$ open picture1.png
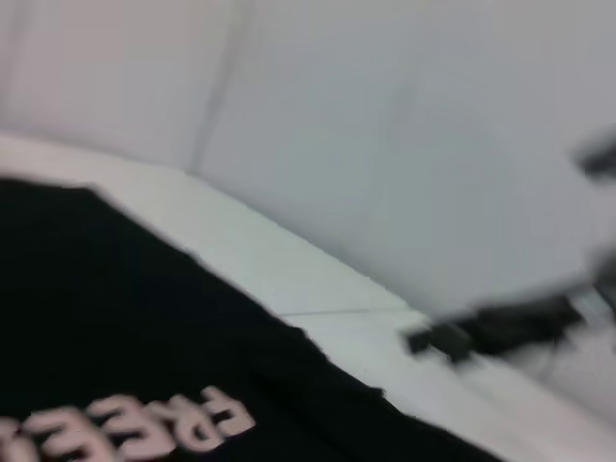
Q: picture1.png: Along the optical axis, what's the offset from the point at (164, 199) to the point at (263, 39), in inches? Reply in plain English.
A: The gap is 8.0 inches.
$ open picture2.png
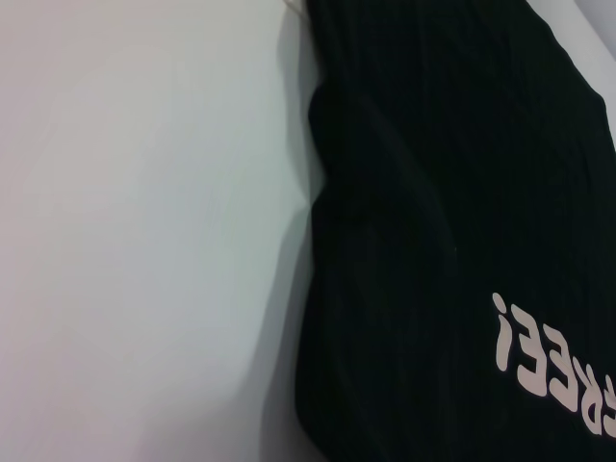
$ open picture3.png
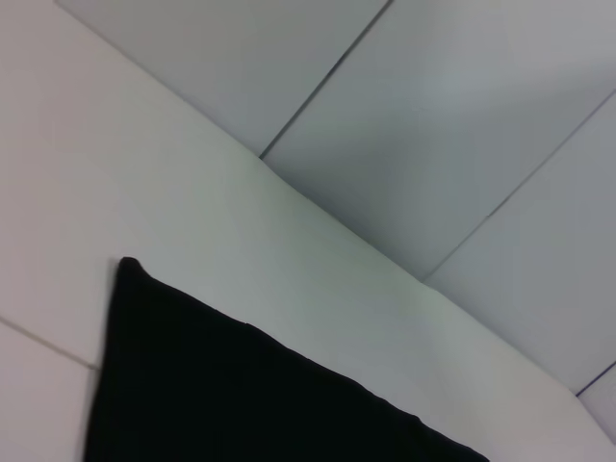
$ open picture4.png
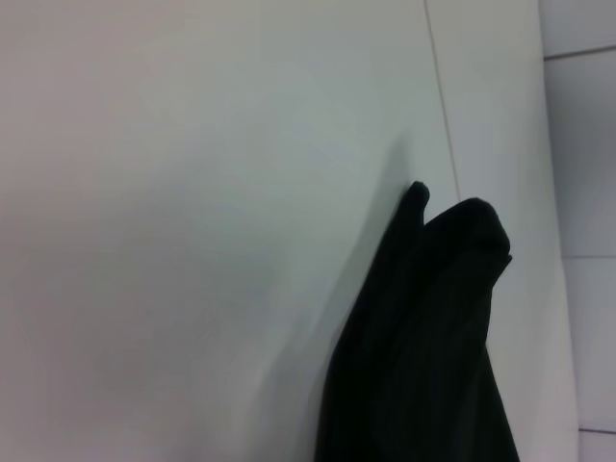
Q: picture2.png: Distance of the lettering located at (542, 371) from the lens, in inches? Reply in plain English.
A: It's about 14.3 inches away.
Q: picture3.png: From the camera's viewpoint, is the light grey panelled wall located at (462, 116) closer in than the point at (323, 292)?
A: No
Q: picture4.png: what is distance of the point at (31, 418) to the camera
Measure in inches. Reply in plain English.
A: About 4.0 inches from the camera.
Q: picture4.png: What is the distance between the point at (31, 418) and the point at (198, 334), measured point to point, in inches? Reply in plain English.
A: Close to 1.8 inches.
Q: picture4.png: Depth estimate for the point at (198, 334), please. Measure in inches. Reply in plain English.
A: I'd estimate 5.6 inches.
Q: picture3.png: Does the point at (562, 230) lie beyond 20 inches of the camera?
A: Yes
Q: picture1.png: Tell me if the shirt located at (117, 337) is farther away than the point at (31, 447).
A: Yes
